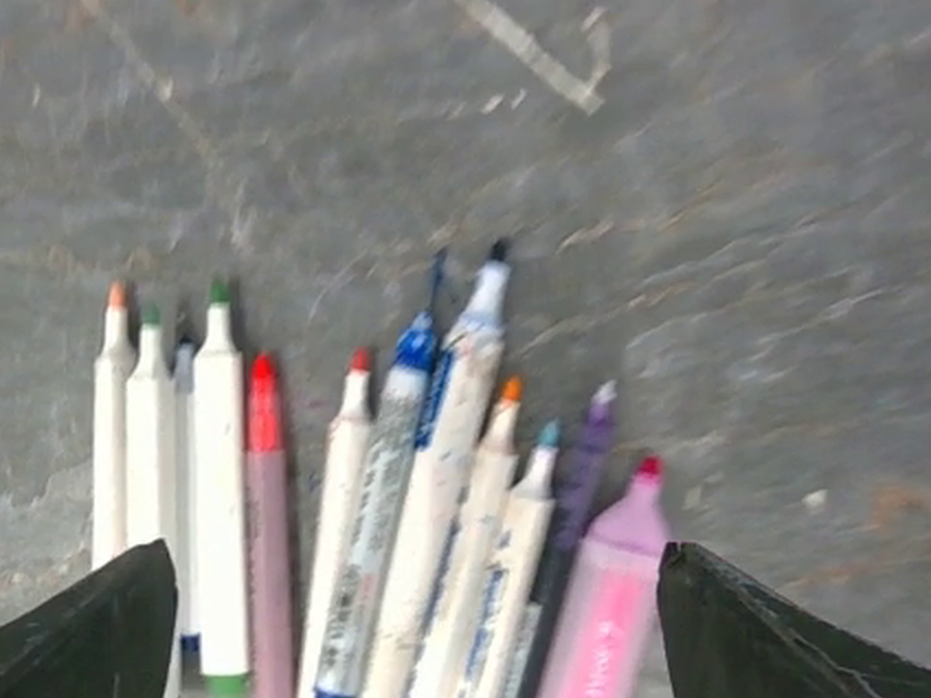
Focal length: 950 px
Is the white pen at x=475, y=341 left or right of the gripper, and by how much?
right 1.4cm
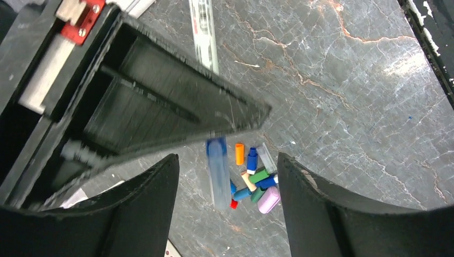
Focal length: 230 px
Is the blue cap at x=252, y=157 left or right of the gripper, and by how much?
right 3.4cm
